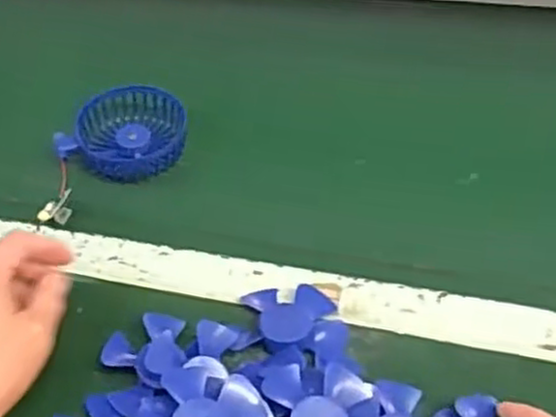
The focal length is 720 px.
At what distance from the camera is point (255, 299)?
0.485m

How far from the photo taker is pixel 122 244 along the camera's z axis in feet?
1.673

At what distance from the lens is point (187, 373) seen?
1.369 ft

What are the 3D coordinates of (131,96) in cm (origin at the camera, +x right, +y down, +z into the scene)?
(-12.3, -9.4, 58.8)

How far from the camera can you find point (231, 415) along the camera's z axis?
39.7 cm

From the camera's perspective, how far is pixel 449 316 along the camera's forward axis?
0.485m

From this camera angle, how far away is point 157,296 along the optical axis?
0.489 m

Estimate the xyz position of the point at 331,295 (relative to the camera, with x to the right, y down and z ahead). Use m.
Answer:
(0.032, 0.057, 0.492)

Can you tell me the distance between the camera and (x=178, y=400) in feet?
1.316

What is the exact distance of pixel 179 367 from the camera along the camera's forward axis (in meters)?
0.420

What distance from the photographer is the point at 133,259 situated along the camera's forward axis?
0.503 m
